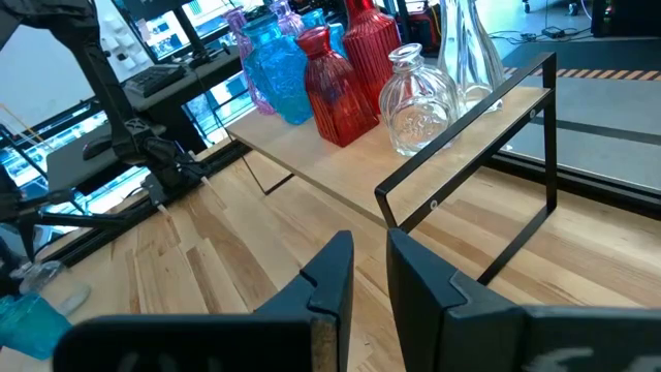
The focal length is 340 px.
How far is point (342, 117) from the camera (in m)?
0.338
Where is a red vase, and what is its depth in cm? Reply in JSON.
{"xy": [345, 118], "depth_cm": 33.9}
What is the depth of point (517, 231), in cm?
37.0
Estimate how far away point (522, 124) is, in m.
0.283
